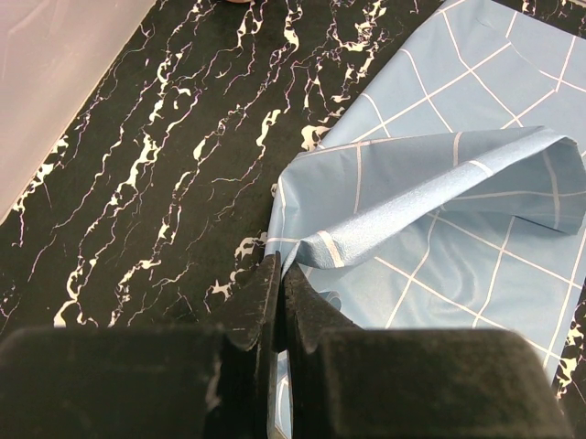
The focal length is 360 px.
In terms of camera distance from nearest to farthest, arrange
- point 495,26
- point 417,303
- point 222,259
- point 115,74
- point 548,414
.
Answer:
point 548,414 → point 417,303 → point 222,259 → point 115,74 → point 495,26

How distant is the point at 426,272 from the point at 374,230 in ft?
0.822

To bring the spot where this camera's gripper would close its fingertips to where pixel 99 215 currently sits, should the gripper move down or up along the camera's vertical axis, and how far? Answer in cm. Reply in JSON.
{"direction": "up", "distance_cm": 2.6}

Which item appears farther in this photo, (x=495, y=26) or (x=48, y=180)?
(x=495, y=26)

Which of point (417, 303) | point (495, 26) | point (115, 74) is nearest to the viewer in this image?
point (417, 303)

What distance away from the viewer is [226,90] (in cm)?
42.7

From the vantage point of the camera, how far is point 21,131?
384 millimetres

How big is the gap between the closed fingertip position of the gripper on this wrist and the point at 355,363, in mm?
118

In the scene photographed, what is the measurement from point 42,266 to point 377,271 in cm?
34.8

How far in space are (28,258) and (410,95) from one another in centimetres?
45.8

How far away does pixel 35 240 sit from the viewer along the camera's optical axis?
0.378 m

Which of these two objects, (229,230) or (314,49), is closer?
(229,230)

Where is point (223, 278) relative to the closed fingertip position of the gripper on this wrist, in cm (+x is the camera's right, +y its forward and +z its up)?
(-6.4, 22.8, -4.1)

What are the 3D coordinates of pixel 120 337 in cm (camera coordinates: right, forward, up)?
(-1.6, 3.4, -1.1)

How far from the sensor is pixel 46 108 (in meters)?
0.399

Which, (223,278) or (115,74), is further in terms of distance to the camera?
(115,74)

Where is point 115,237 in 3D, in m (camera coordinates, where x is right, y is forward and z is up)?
(-0.183, 0.382, -0.017)

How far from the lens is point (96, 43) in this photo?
424 millimetres

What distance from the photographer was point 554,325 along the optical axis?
369 millimetres

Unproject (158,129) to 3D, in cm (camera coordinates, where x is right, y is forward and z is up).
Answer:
(-14.7, 41.2, 10.7)

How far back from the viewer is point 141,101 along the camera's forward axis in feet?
1.376

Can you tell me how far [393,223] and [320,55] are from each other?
14.35 inches

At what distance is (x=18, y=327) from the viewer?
1.172 feet

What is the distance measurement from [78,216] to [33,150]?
95 mm

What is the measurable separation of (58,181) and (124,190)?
7.4 centimetres

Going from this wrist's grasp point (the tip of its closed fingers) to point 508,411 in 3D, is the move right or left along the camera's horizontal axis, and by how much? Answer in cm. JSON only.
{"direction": "right", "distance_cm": 2.0}

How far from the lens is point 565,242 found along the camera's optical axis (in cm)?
38.2
